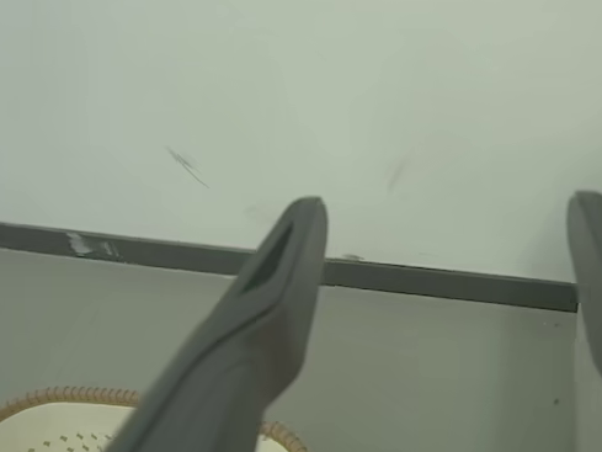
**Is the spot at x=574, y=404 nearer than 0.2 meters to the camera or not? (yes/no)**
No

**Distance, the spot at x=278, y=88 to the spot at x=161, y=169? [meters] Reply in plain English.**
distance from the spot at x=278, y=88 to the spot at x=161, y=169 is roughly 0.199 meters

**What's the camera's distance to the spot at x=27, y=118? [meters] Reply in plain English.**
The distance from the camera to the spot at x=27, y=118 is 0.749 meters.

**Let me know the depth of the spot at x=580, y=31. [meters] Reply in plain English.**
Relative to the camera, the spot at x=580, y=31 sits at a depth of 0.456 meters.

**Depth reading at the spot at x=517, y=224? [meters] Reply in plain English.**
From the viewpoint of this photo, the spot at x=517, y=224 is 0.609 meters away.

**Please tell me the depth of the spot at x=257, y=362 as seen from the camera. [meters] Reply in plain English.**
In camera coordinates, the spot at x=257, y=362 has a depth of 0.082 meters.

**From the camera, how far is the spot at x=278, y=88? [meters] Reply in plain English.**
The distance from the camera to the spot at x=278, y=88 comes out to 0.601 meters.

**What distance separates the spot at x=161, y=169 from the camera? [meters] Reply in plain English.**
The depth of the spot at x=161, y=169 is 0.731 meters.

